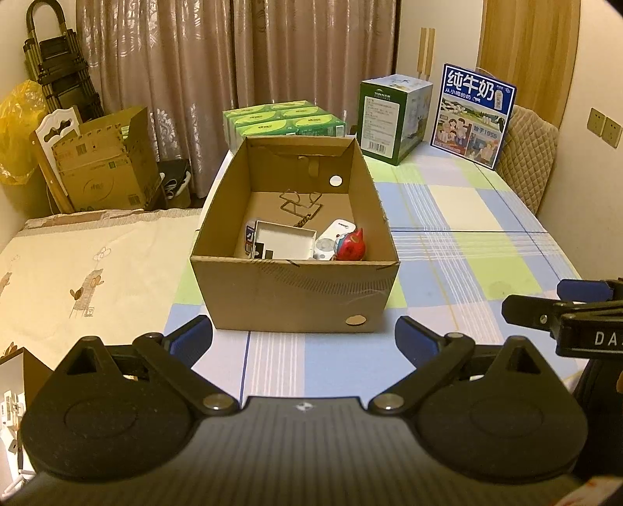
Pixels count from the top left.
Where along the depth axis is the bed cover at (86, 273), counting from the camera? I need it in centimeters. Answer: 78
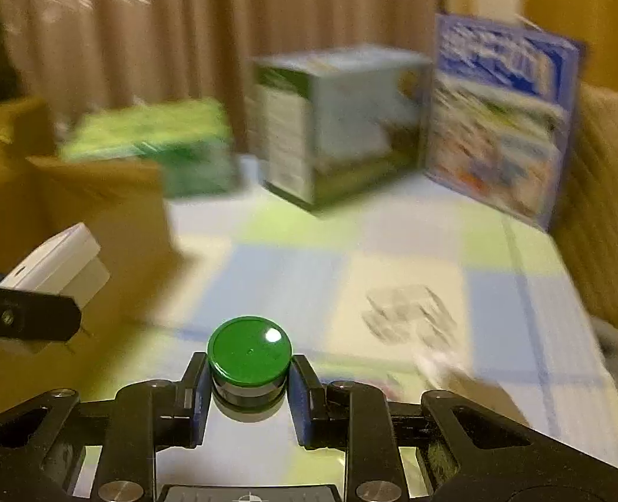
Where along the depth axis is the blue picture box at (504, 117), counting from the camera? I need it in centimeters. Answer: 58
